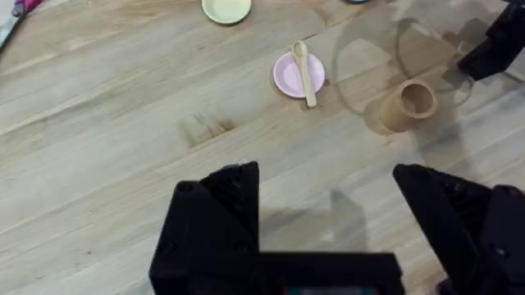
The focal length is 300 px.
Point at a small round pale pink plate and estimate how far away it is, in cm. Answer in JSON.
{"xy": [287, 74], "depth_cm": 46.7}
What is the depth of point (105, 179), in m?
0.423
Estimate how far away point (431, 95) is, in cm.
40.8
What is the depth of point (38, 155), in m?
0.429
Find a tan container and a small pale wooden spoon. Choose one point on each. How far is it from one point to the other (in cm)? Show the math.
Tan container: at (408, 106), depth ≈ 44.1 cm
Small pale wooden spoon: at (299, 49), depth ≈ 46.4 cm
Difference in the image plane ≈ 18.3 cm
Depth difference = 46.4 − 44.1 = 2.3 cm
Straight-line distance = √(difference in the image plane² + depth difference²) = √(18.3² + 2.3²) = 18.4 cm
